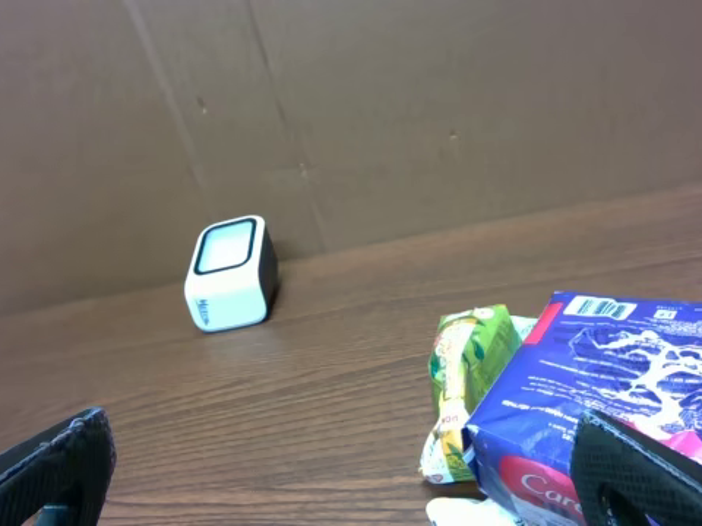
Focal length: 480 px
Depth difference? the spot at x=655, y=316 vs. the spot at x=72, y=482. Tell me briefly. Something like 6.1 inches.
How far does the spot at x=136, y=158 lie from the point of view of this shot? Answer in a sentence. It's roughly 25.5 inches from the lens.
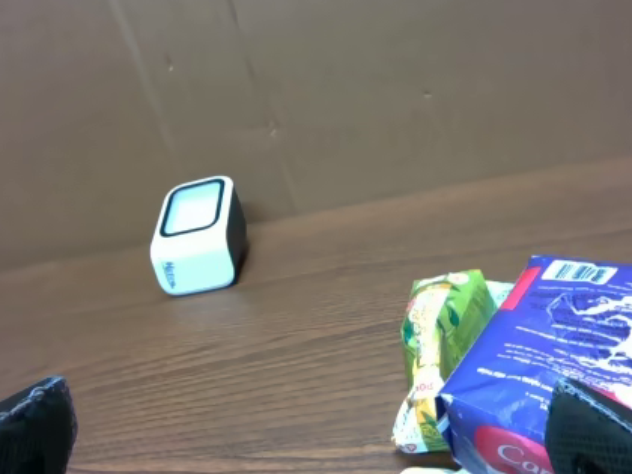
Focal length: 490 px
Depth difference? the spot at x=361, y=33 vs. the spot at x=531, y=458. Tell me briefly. Something like 13.9 inches.
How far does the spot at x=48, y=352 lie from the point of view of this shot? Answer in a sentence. It's roughly 20.1 inches from the lens.
